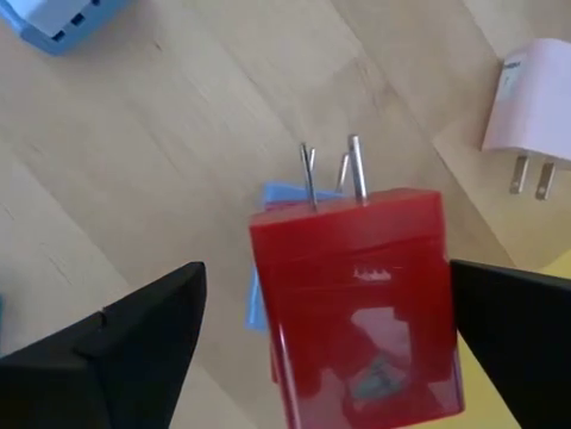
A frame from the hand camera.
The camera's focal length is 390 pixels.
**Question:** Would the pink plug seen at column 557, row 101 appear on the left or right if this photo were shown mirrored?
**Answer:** left

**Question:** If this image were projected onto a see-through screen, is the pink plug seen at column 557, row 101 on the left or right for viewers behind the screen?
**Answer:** left

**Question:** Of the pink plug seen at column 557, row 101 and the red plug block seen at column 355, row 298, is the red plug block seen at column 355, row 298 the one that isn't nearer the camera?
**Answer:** no

